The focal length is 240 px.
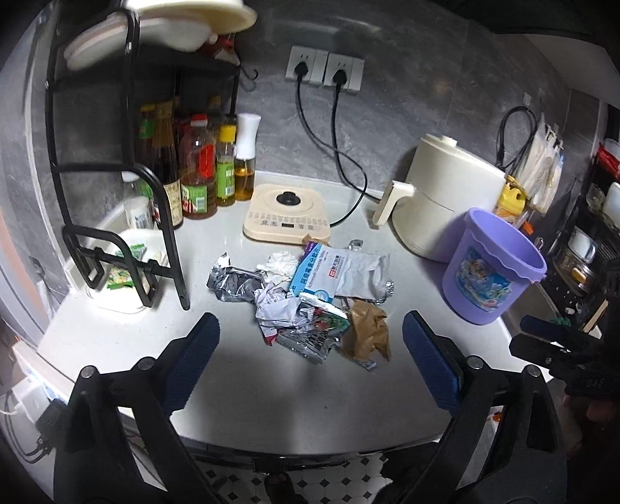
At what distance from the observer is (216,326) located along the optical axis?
0.350ft

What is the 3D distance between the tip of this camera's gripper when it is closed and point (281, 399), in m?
0.166

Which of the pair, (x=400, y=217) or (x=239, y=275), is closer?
(x=239, y=275)

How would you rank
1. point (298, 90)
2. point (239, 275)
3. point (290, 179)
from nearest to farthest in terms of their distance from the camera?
1. point (239, 275)
2. point (298, 90)
3. point (290, 179)

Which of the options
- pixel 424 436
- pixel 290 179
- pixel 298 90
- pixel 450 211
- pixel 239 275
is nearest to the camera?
pixel 424 436

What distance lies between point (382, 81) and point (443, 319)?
1.770ft

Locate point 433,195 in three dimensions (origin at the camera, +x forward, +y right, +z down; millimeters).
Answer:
(426, 251, -109)

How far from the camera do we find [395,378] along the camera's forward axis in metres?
0.266

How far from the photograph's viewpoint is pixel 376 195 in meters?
0.636

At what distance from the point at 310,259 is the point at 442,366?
0.290m

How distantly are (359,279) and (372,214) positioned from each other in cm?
32.3

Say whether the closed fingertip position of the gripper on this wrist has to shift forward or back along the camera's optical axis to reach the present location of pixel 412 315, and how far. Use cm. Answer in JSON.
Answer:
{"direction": "back", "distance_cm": 2.9}

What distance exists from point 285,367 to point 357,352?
0.291 feet

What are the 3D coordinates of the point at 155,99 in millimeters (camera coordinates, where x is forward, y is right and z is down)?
(361, -334, -327)

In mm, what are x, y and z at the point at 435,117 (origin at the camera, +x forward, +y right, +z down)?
(498, 335, -350)

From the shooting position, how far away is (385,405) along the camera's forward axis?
9.22 inches

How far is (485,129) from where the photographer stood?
49.8 cm

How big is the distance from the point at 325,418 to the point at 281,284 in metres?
0.210

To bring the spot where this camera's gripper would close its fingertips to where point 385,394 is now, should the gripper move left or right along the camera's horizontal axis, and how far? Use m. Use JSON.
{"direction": "right", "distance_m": 0.095}

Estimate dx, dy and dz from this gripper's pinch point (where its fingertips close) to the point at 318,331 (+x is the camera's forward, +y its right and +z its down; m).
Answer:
(0.136, 0.011, 0.061)

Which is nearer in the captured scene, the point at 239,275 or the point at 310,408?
the point at 310,408

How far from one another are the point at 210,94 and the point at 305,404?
62.3 centimetres

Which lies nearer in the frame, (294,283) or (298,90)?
(294,283)

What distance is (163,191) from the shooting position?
19.4 cm

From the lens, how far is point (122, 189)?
1.122 feet

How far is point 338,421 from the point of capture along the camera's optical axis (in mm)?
214

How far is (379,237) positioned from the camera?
21.31 inches
